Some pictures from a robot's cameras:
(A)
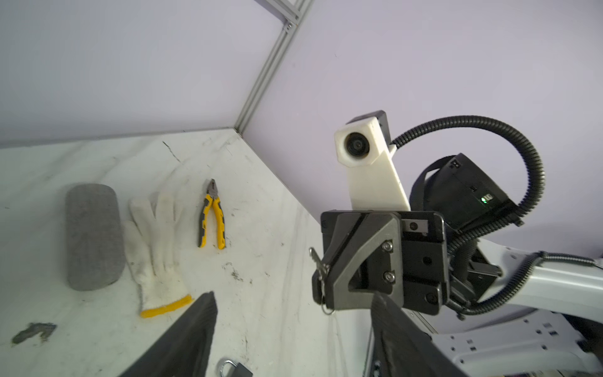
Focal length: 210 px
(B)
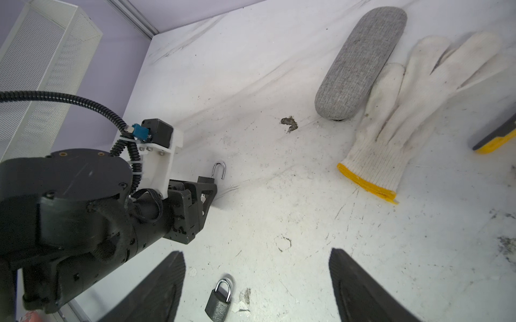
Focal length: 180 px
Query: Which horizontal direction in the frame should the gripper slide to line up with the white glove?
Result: right
